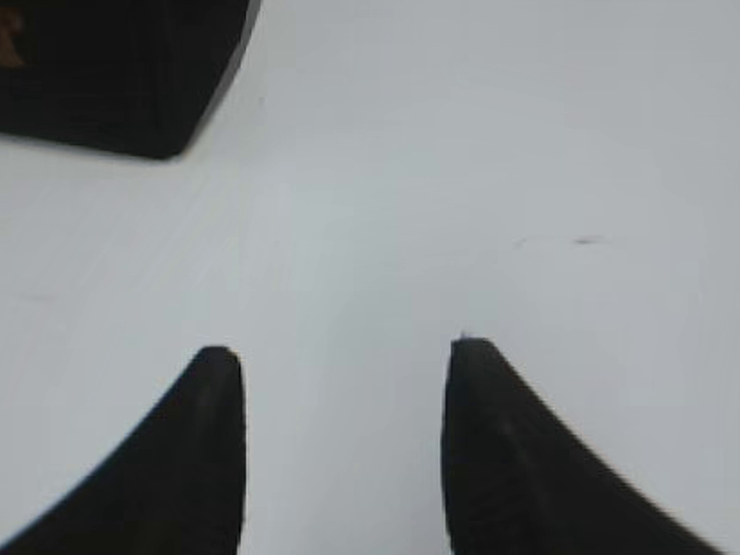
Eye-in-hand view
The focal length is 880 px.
pixel column 286, row 164 range from camera:
0.436 m
farther from lens, pixel column 390, row 146 or pixel column 669, row 457:
Pixel column 390, row 146
closest to lens, pixel column 604, row 453 or pixel column 333, row 133:
Pixel column 604, row 453
pixel column 543, row 162 z distance from camera:
0.444 m
pixel column 527, row 200 z distance from camera:
0.430 m
